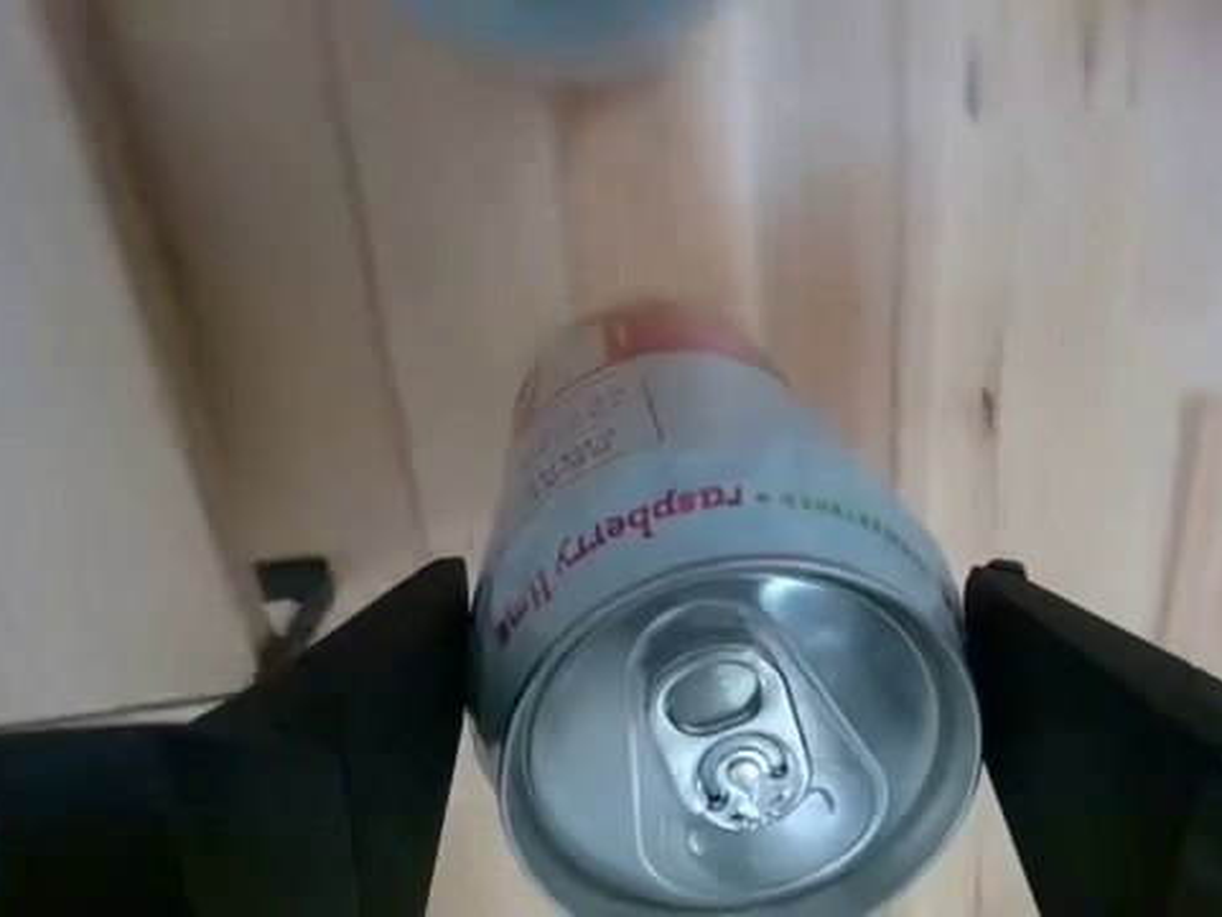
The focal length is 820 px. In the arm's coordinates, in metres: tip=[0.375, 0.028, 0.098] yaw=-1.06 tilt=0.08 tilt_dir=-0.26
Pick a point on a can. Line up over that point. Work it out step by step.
Can: pixel (724, 696)
Spot straight below the gripper: (728, 601)
Gap right in the picture ≈ -0.003 m
Gap up in the picture ≈ -0.003 m
Picture right, in the arm's axes = (cos(yaw), sin(yaw)) = (cos(-1.06), sin(-1.06)) = (0.489, -0.872)
Picture up, in the arm's axes = (-sin(yaw), cos(yaw)) = (0.872, 0.489)
Move = gap right * picture right + gap up * picture up = -0.003 * (0.489, -0.872) + (-0.003) * (0.872, 0.489) = (-0.004, 0.001) m
New position = tip + move = (0.375, 0.028) + (-0.004, 0.001) = (0.371, 0.029) m
Distance to move = sqrt((-0.004)^2 + 0.001^2) = 0.004 m
Lined up before the move (within 0.02 m)? 0.004 < 0.02, so yes
